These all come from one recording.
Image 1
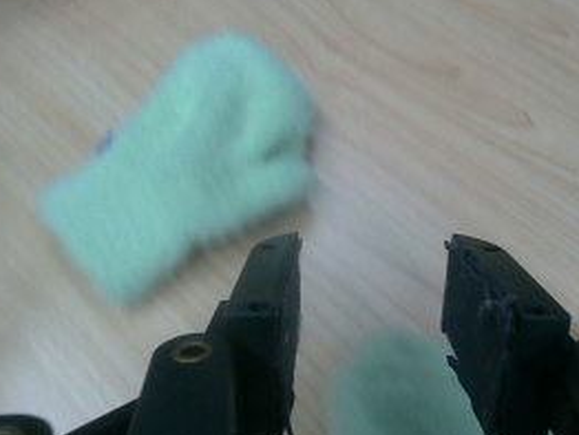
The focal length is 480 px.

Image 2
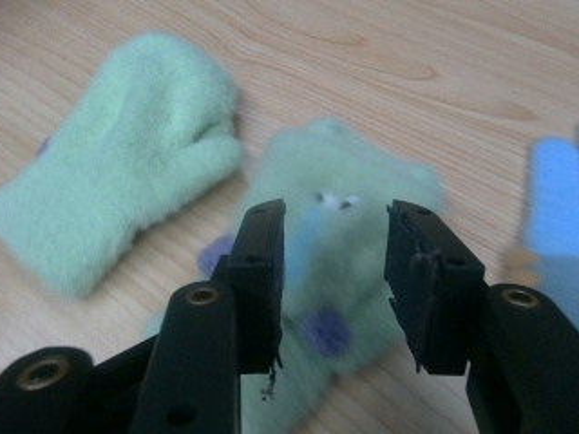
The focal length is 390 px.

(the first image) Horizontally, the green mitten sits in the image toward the left.
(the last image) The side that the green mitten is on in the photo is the left.
